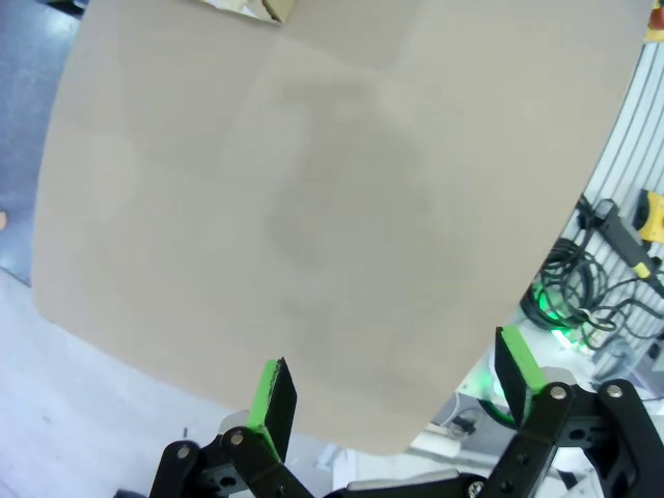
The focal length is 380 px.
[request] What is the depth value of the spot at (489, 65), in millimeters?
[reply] 320 mm.
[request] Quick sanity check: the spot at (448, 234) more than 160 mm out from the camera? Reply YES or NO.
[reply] YES.
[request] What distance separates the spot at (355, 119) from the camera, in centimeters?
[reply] 34 cm.
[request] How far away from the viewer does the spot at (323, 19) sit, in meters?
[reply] 0.31 m.
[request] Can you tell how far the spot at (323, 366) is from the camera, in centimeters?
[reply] 45 cm.
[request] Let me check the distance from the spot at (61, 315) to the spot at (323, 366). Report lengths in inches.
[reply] 15 in.
